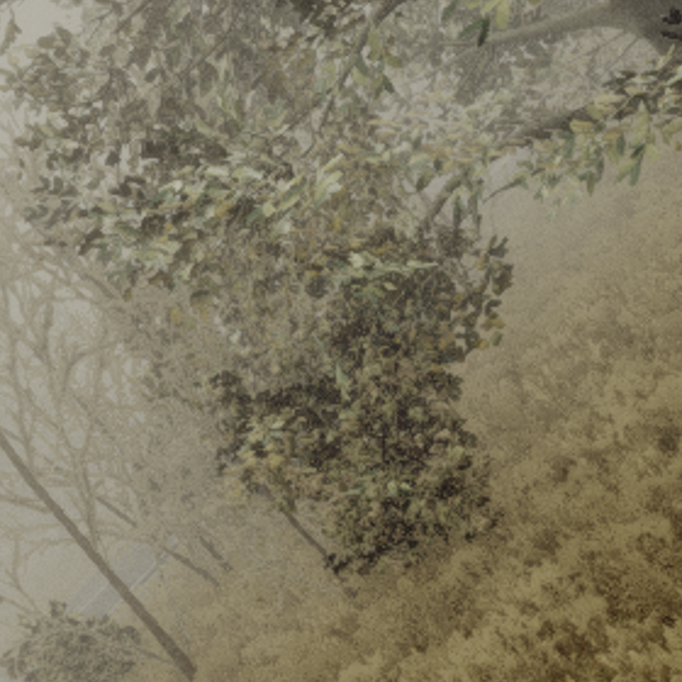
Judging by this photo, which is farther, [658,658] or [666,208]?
[666,208]

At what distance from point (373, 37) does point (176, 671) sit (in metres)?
8.78

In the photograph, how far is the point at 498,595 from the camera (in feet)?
23.9

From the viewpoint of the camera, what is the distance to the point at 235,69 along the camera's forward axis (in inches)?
333

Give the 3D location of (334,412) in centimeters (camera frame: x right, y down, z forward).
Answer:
(-13, 81, 844)

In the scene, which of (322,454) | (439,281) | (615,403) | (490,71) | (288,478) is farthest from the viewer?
(490,71)

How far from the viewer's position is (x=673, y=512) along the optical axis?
23.2ft

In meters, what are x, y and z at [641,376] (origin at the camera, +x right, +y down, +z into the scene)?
(3.16, 0.49, 9.56)

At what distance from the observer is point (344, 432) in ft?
25.2

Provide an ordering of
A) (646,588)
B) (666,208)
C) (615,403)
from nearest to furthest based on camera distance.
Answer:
1. (646,588)
2. (615,403)
3. (666,208)

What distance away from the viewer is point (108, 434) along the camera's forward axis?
1165 cm

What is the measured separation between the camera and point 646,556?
623 cm

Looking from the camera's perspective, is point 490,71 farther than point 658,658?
Yes

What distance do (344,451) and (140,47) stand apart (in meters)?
4.50

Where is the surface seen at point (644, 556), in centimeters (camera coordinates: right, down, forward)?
(213, 163, 615)

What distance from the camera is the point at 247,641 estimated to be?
10622 mm

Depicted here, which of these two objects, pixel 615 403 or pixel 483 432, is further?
pixel 483 432

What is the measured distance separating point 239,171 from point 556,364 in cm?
668

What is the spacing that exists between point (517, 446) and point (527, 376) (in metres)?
1.08

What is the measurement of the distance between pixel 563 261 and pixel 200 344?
32.2 ft

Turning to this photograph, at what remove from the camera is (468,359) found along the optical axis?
15523 millimetres

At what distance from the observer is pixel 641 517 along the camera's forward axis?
22.0 feet

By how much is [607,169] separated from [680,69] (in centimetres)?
1426
